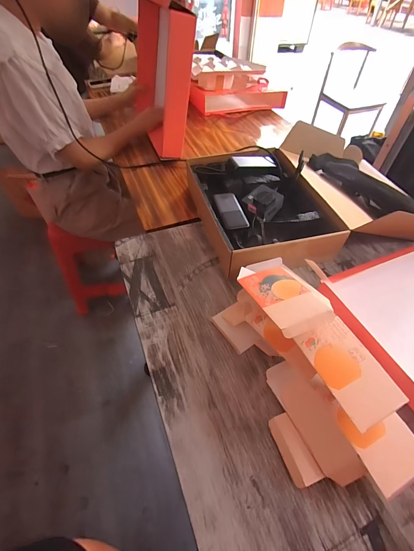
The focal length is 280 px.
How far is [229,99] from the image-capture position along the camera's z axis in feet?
3.714

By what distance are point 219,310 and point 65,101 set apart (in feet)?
2.368

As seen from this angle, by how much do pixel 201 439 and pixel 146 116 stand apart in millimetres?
968

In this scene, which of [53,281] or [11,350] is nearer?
[11,350]

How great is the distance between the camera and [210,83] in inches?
42.65

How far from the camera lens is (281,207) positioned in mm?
668

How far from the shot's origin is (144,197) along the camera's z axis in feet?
2.498

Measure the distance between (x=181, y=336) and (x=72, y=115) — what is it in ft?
2.351

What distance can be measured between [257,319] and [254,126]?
2.985 feet

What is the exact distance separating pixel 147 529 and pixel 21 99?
4.184 ft

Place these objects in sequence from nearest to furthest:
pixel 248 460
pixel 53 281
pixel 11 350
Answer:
1. pixel 248 460
2. pixel 11 350
3. pixel 53 281

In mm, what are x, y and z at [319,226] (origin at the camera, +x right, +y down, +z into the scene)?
(246, -107, 597)

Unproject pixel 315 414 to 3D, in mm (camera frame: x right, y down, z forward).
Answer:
(149, 191, 367)

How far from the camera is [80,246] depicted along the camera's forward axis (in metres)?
1.211

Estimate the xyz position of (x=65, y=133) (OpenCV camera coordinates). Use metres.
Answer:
(-0.381, -0.385, 0.776)

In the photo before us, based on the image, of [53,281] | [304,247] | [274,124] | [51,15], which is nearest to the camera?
[304,247]

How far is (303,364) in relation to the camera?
0.394 metres

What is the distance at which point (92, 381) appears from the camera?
1.158 m

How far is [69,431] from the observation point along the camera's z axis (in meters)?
1.037

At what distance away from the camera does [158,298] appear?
0.537 metres

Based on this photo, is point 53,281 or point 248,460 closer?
point 248,460

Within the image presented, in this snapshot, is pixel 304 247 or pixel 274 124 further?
pixel 274 124

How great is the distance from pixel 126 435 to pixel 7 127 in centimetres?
107.3
